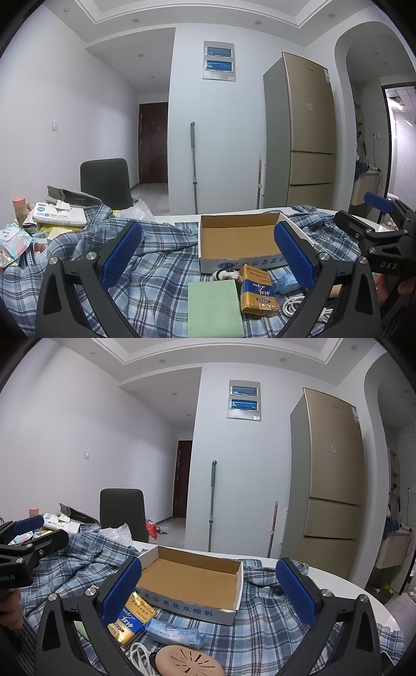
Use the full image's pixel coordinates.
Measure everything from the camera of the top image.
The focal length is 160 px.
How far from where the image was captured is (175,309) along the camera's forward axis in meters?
0.170

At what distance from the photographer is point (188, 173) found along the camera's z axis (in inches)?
58.51

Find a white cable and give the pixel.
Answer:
(292, 303)

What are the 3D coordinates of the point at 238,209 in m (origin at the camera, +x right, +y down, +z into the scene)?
(0.318, 0.345, 1.581)

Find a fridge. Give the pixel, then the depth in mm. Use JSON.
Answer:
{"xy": [304, 130], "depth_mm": 1002}

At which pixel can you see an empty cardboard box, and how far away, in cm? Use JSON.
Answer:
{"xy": [239, 239], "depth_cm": 37.1}

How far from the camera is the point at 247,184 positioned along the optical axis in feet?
5.084

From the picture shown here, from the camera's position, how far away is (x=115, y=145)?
8.719ft

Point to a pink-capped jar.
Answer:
[20, 208]

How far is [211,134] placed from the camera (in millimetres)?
1452

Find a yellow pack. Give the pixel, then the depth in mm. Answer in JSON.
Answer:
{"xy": [257, 291], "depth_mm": 173}

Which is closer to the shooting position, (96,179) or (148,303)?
(148,303)

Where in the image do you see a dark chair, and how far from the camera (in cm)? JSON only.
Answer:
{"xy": [105, 182], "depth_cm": 88.2}

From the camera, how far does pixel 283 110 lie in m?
1.094

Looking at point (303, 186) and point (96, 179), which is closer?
point (96, 179)

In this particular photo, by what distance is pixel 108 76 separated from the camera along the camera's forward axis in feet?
6.461

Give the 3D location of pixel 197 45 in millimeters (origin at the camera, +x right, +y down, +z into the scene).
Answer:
(-114, -1369, 1268)

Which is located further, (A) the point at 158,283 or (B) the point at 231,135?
(B) the point at 231,135

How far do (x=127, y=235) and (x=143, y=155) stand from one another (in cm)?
422.2

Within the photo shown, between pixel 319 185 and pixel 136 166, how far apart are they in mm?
3934

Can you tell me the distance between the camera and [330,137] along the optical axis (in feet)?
3.363

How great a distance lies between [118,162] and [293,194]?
1266 millimetres

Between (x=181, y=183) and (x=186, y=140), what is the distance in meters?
0.403
